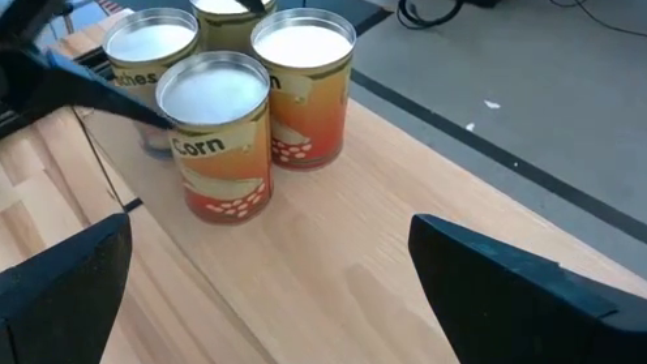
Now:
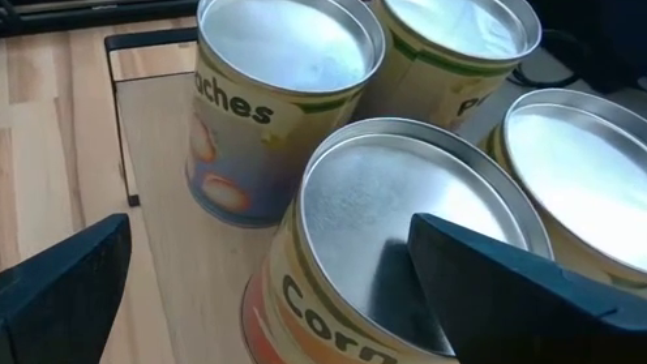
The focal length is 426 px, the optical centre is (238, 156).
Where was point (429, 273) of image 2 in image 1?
on the gripper
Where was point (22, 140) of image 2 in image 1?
[32, 204]
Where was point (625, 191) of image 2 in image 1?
[316, 39]
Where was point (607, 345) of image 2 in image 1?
on the gripper
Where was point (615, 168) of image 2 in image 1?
[312, 32]
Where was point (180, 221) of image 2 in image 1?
[146, 168]
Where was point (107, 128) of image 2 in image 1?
[89, 172]
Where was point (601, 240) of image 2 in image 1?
[302, 60]
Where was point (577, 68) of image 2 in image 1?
out of view
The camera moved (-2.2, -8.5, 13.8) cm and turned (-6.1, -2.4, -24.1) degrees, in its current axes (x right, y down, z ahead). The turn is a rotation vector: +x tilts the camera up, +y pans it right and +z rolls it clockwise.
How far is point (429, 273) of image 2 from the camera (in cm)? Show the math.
Same point in image 1: it moves with the camera, so can't triangulate
Estimated depth ≈ 9.8 cm
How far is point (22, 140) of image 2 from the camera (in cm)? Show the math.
Same point in image 1: (32, 204)
Lens distortion: small
Corrected for the turn = (32, 204) rotated by (6.1, 2.4, 24.1) degrees = (60, 76)
Parallax in y = 76 − 140 = -64 px
Pixels from centre = 76 − 156 = -80 px
Depth = (focal length × move down − pixels from centre × move ahead) / parallax = (426 × (-8.5) − (-80) × 13.8) / (-64) = (-3621 − (-1104)) / (-64) = -2517 / (-64) = 39.3 cm
